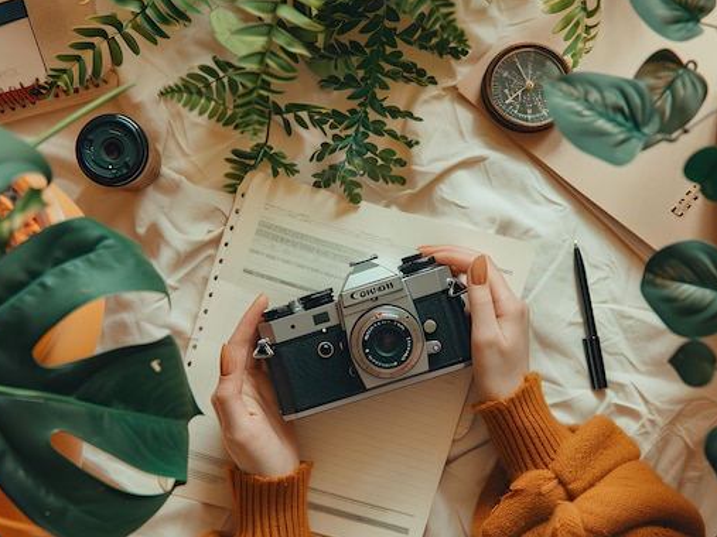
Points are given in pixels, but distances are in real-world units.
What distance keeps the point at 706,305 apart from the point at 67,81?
2.09 feet

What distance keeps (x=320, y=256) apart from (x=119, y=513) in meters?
0.46

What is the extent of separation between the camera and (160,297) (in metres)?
0.85

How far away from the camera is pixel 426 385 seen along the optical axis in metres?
0.83

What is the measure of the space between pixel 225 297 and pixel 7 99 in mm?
332

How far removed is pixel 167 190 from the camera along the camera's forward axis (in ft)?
2.78

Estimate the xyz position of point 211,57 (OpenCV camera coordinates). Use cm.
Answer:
(-17, -24, 84)

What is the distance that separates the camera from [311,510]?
2.70 feet

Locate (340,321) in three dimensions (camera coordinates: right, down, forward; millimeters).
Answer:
(-19, 55, 752)

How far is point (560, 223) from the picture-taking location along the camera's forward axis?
0.83m

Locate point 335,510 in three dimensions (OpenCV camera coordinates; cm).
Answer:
(-3, 27, 82)

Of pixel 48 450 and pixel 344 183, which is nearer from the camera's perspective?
pixel 48 450

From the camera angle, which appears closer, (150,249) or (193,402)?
(193,402)

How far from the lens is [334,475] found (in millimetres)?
827

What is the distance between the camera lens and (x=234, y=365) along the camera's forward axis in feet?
2.48

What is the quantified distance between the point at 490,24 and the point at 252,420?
515 millimetres

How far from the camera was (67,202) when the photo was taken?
60cm

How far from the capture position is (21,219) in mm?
395

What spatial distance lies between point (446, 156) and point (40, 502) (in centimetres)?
58

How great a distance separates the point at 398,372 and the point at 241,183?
0.94 ft

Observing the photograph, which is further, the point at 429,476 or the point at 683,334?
the point at 429,476
